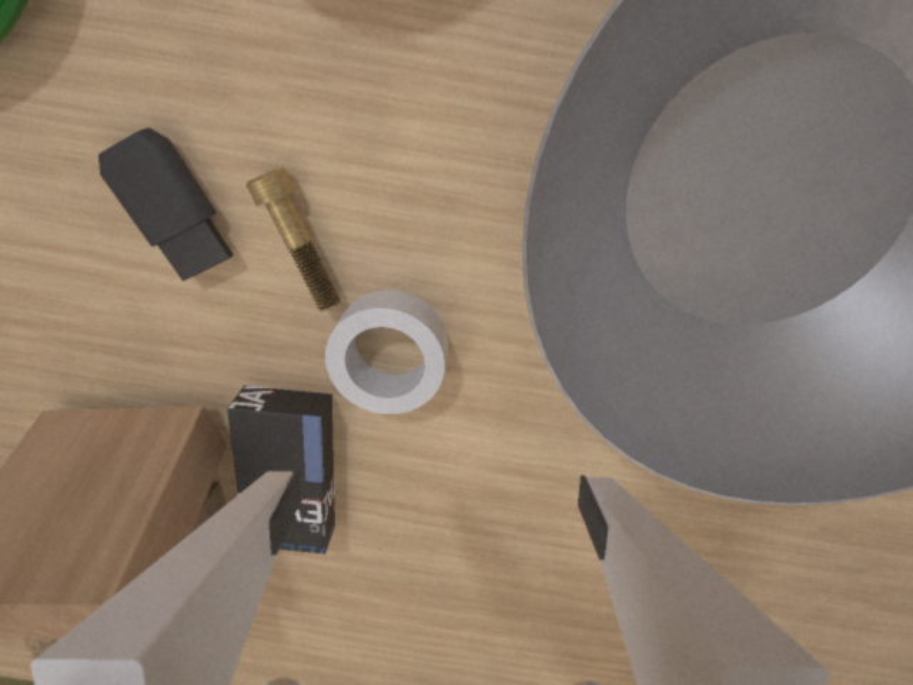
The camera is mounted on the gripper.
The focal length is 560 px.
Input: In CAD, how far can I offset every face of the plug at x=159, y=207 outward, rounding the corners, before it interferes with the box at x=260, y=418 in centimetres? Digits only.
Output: 5.4
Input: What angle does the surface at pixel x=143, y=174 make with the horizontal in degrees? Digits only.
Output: 0
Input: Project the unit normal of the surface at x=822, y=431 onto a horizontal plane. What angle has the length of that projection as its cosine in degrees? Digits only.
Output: 32
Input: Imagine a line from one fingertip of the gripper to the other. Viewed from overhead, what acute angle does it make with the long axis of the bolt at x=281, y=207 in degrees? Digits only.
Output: 68
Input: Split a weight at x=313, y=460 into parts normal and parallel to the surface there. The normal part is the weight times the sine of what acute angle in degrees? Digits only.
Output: 88
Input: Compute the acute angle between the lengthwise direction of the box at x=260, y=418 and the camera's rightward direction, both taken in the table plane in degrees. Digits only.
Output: 86
